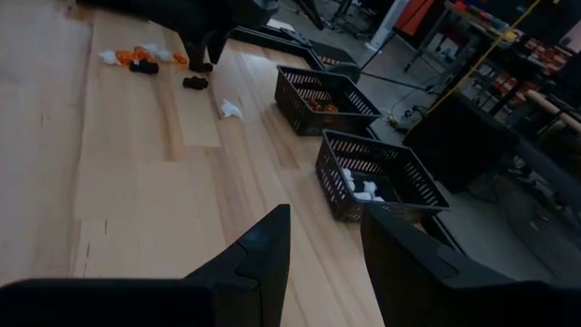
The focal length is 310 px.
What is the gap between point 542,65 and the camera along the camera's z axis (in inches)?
87.49

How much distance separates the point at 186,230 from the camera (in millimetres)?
262

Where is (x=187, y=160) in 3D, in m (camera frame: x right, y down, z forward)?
(-0.108, -0.003, 0.320)

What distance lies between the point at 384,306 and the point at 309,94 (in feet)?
1.516

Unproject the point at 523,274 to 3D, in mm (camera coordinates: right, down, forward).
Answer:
(1514, 724, 1936)

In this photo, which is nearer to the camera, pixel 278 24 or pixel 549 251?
pixel 278 24

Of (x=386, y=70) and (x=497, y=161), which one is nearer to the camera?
(x=497, y=161)

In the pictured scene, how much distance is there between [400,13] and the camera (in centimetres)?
390.0

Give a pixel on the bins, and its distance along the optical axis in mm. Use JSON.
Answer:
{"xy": [323, 100], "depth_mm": 541}

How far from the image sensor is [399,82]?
3.647 meters

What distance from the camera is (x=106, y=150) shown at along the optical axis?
28.5cm

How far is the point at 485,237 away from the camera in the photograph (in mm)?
2061

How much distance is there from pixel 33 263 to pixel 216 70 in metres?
0.351

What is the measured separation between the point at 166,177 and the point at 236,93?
0.658ft

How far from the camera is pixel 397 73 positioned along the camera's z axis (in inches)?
153.48

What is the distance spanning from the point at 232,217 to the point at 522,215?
9.363ft

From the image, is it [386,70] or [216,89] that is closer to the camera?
[216,89]

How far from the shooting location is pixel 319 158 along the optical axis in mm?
384
